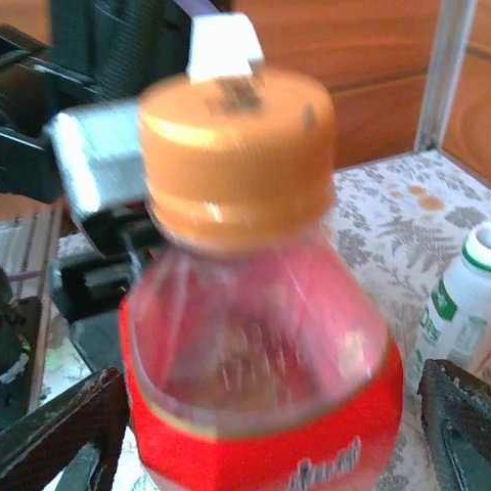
<question>If the white bottle @ x=467, y=311 were knocked directly away from the orange cap @ x=238, y=150, would it slide toward the left or right edge of the picture?</question>
<answer>Right</answer>
<question>To wedge a folded napkin into the gap between the white bottle @ x=467, y=311 and the orange cap @ x=238, y=150, which side of the white bottle @ x=467, y=311 should it go against, from the camera's view: right or left?</question>
<answer>Left</answer>
<question>Would the white bottle @ x=467, y=311 have a smaller row number than the orange cap @ x=238, y=150 in an image array where row 0 is the top?</question>
<answer>No</answer>
